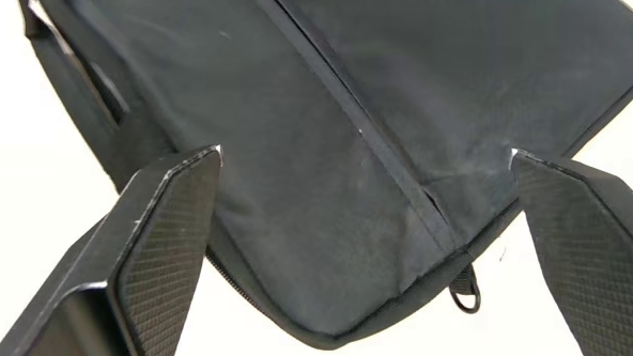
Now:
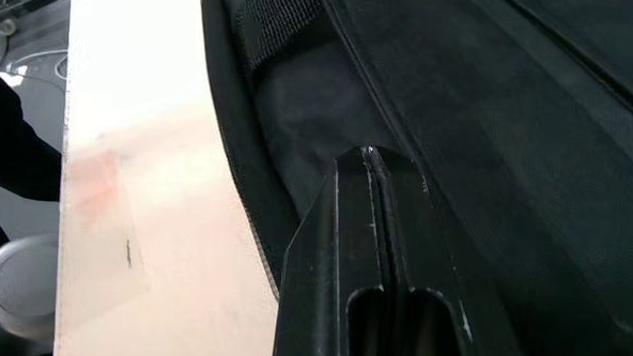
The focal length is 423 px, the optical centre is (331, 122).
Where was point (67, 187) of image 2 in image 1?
out of view
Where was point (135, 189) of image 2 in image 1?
out of view
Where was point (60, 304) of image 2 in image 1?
out of view
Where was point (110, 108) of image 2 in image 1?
out of view
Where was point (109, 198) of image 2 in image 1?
out of view
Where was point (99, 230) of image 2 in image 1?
out of view
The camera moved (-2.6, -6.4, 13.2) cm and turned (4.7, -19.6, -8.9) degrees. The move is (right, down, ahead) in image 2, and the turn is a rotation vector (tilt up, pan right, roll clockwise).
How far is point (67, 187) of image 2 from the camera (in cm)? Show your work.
Match in image 1: out of view, so can't triangulate
Estimated depth ≈ 20.7 cm
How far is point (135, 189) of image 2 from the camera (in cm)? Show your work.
Match in image 1: out of view, so can't triangulate
Estimated depth ≈ 19.6 cm
